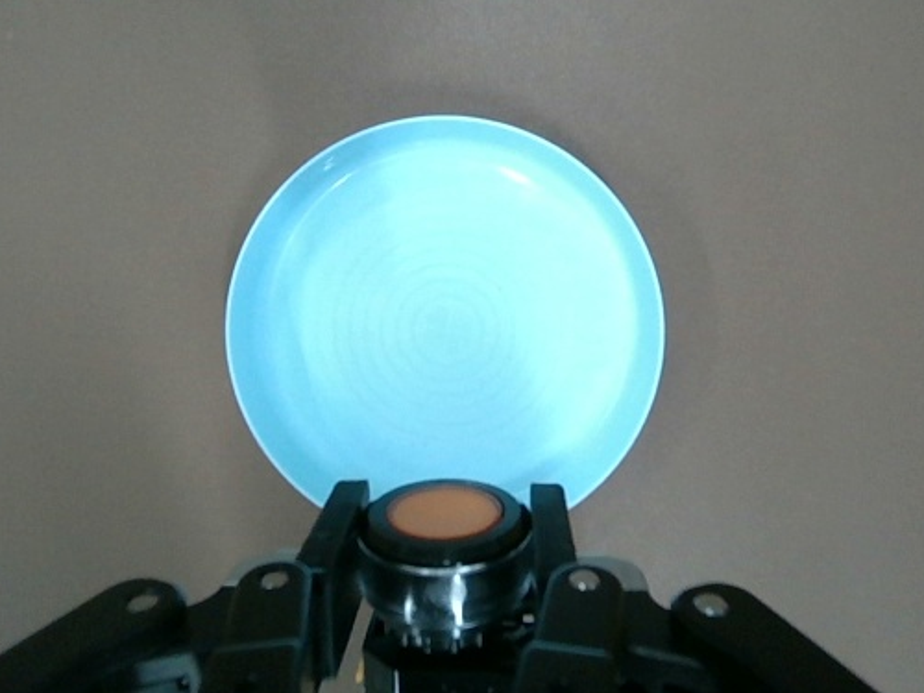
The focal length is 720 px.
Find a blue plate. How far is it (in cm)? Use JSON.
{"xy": [444, 311], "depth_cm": 31.9}
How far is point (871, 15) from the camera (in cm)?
31.1
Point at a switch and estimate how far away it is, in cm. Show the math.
Position in the image: (444, 522)
Edge pixels: (446, 481), (446, 651)
Size in pixels = 651 − 481 = 170 px
True size ≈ 3.3 cm
Depth = focal length × true size ÷ size in pixels = 720 × 3.3 ÷ 170 = 14.0 cm
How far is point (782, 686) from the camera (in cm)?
9.1
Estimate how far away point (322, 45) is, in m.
0.307
